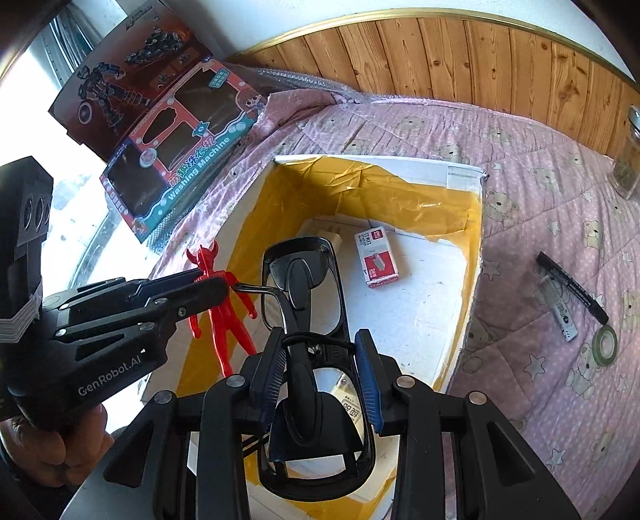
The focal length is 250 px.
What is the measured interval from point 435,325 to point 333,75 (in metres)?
0.60

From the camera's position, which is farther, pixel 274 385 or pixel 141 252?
pixel 141 252

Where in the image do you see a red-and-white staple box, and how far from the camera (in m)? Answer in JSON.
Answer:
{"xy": [376, 256], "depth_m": 0.274}

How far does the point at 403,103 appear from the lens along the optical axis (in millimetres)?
434

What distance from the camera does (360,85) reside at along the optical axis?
0.47 meters

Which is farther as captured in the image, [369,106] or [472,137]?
[369,106]

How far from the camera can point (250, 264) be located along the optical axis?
0.900 feet

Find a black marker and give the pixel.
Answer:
[572,288]

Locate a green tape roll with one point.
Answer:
[603,343]

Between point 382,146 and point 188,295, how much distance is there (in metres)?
0.40

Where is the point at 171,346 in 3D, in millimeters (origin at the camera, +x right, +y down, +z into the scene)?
(-143, 73, 199)

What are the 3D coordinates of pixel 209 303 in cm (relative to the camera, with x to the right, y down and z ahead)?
(-6.7, 2.0, 14.0)

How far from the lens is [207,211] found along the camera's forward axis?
1.536 feet

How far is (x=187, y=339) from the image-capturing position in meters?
0.22

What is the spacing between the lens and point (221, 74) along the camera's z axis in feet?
1.49

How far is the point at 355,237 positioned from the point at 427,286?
0.10 meters

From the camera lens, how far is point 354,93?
0.48 meters

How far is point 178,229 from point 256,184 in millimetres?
328

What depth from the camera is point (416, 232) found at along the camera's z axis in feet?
0.89

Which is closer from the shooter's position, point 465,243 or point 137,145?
point 465,243
